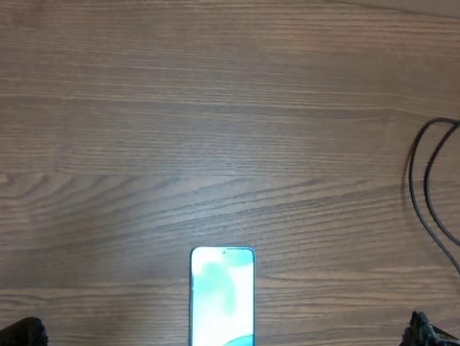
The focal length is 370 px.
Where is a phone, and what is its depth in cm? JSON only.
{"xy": [223, 264], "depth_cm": 43.9}
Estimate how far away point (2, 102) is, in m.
0.41
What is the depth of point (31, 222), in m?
0.40
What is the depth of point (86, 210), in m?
0.42
